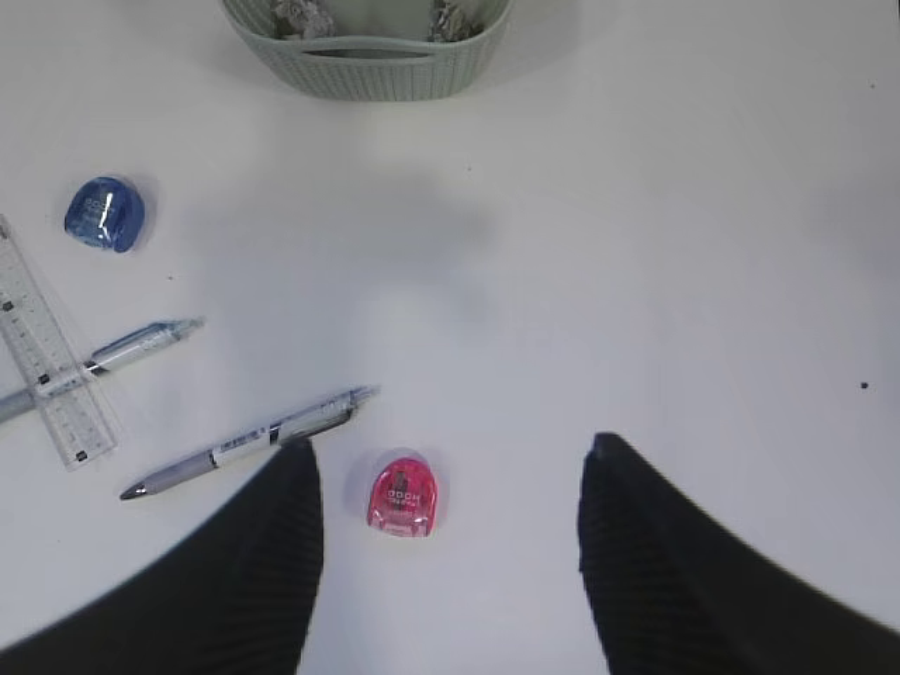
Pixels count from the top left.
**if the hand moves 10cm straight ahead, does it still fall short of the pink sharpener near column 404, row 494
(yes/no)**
Yes

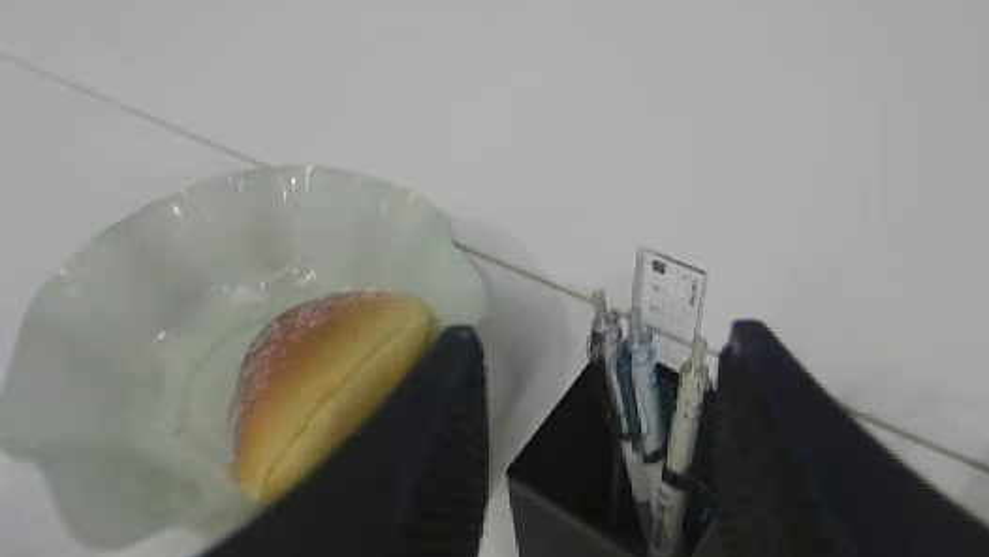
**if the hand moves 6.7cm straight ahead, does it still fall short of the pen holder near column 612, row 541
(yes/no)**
Yes

